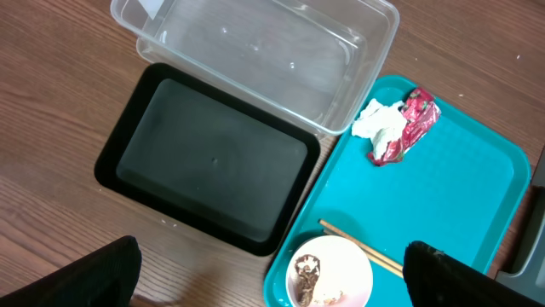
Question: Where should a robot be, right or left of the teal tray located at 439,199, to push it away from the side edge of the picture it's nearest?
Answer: right

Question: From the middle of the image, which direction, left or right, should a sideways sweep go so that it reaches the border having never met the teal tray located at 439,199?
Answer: left

